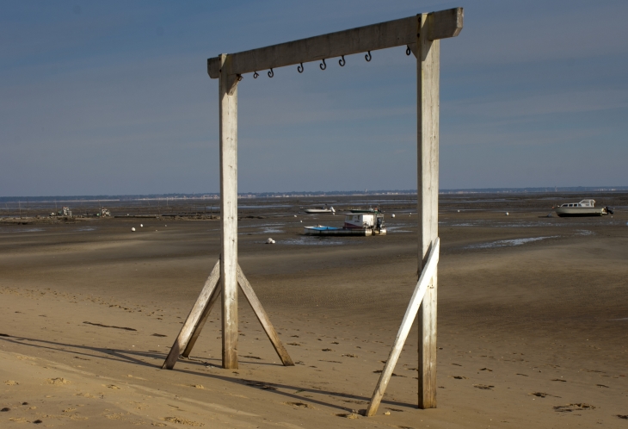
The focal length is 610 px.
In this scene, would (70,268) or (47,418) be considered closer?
(47,418)

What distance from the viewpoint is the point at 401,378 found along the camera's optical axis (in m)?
7.57

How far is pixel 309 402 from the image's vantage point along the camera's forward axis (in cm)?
605

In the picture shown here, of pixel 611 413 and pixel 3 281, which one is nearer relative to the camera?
pixel 611 413

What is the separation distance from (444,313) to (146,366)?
690 centimetres

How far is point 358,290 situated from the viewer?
15680 millimetres

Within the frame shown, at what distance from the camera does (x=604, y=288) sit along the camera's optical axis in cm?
1499

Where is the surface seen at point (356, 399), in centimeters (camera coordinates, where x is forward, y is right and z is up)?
(639, 45, -195)

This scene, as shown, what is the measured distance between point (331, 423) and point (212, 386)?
1708 millimetres

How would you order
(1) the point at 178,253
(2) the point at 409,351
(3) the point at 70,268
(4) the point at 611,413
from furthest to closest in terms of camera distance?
(1) the point at 178,253
(3) the point at 70,268
(2) the point at 409,351
(4) the point at 611,413

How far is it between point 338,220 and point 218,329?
1894 inches

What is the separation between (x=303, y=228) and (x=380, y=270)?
24.8 m

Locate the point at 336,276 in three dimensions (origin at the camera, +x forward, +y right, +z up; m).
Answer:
(18.69, 0.70, -1.90)

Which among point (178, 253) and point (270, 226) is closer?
point (178, 253)

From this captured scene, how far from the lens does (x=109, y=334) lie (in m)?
9.75

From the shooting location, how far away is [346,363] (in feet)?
27.3

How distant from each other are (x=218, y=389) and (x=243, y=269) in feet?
48.9

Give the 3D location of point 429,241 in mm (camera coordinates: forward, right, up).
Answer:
(5879, 1122, -263)

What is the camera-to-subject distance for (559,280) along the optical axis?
16.4 m

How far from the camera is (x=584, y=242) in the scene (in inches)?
1065

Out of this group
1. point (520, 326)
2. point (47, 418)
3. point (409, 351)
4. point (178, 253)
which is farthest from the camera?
point (178, 253)

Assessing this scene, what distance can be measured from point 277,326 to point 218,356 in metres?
2.80

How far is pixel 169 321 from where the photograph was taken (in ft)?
37.6
